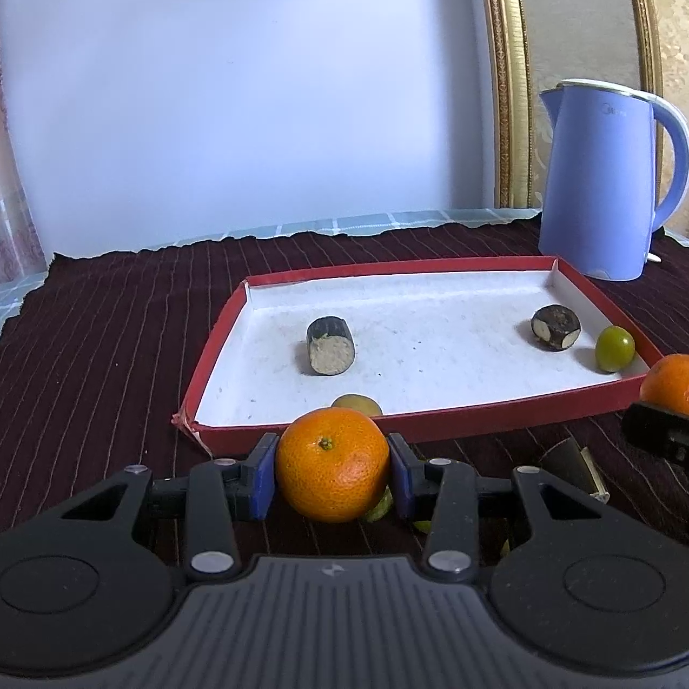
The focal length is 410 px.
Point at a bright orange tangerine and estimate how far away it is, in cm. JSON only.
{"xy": [332, 464], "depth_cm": 12.2}
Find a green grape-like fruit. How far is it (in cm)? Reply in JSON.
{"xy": [615, 348], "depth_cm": 24.4}
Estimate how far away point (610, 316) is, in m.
0.280
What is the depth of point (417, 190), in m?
0.832
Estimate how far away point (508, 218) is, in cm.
59.6
